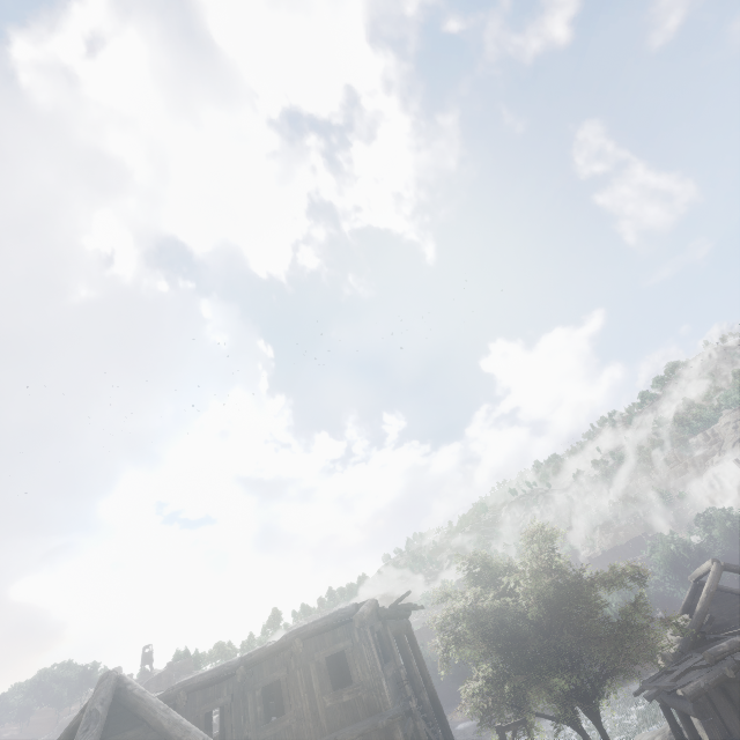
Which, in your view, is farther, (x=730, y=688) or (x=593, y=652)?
(x=593, y=652)

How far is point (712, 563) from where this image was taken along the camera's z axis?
20.3 meters

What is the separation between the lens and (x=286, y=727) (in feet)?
37.5

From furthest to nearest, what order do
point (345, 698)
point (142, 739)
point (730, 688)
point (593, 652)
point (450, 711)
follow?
point (450, 711) > point (593, 652) > point (730, 688) > point (345, 698) > point (142, 739)

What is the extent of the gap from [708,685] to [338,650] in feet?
47.5

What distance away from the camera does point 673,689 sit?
1611 cm

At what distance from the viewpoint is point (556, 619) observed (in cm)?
2200

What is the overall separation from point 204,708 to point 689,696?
18116 mm

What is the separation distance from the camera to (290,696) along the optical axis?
11.8 m

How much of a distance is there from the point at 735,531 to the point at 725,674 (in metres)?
55.4

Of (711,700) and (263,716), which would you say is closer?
(263,716)

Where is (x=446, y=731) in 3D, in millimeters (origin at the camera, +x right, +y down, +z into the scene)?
(3189, 14984, 15344)

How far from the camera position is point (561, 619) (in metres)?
22.1

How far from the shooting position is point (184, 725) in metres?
8.09

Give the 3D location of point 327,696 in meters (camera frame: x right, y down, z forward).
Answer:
(-1.31, 10.13, 11.48)

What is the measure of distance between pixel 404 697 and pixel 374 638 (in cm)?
228

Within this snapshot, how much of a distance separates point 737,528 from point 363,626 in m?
67.6

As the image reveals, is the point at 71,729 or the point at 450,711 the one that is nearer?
the point at 71,729

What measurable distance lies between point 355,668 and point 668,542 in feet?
204

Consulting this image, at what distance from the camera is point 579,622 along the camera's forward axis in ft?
68.6

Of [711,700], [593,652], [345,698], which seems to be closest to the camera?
[345,698]

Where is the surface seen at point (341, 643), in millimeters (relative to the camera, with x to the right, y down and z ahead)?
(-928, 8955, 12117)

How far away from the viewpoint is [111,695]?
8.54 m
